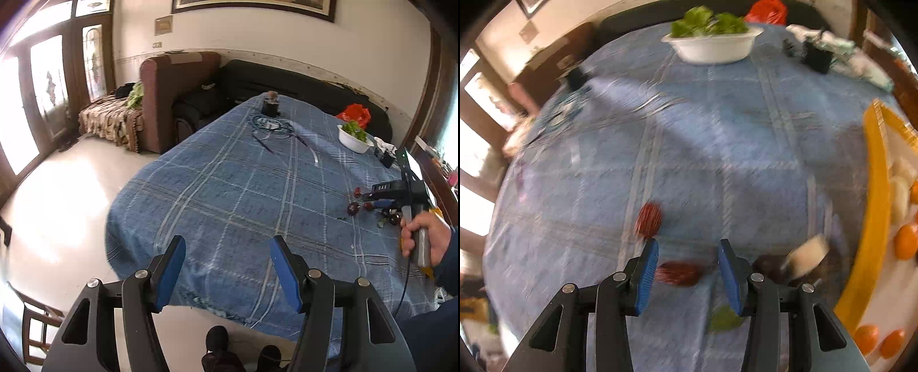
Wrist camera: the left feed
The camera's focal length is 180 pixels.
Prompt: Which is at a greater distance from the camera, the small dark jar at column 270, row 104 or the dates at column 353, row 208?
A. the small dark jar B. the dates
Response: A

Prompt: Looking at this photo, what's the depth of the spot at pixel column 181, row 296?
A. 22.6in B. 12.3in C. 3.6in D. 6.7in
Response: B

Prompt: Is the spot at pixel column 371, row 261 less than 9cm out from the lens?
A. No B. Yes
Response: A

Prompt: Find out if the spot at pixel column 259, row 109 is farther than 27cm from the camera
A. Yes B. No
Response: A

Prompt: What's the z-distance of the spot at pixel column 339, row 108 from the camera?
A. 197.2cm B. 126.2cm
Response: B

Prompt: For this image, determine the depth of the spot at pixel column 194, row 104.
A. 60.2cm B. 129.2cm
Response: B

